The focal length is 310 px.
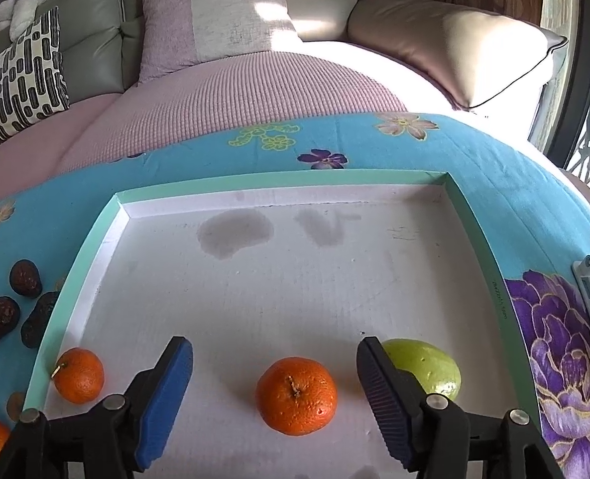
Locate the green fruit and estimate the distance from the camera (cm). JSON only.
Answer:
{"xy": [429, 367], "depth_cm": 11.9}

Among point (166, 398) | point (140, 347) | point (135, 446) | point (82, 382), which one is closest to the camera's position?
point (135, 446)

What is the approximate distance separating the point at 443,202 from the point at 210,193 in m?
0.193

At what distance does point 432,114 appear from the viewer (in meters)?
0.369

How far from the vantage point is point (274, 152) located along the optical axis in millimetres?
312

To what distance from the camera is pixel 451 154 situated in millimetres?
295

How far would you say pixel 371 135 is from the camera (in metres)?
0.325

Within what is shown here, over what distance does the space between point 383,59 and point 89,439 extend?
663 millimetres

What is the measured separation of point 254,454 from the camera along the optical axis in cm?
12.8

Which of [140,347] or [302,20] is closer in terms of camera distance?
[140,347]

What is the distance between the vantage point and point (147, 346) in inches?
6.77

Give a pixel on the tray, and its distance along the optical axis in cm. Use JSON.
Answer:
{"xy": [264, 181], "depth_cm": 23.9}

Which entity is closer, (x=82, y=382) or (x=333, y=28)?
(x=82, y=382)

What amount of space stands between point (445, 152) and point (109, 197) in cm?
37.5

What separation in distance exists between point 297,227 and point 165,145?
0.280 metres

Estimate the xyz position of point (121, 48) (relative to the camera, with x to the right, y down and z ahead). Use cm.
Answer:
(-54.1, -64.0, 72.9)

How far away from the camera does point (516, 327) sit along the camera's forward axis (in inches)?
5.37

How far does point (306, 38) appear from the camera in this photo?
2.389ft

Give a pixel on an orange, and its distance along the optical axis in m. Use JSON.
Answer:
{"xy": [296, 397], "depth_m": 0.120}

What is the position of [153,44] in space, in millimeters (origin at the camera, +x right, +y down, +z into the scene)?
(-338, -496, 586)
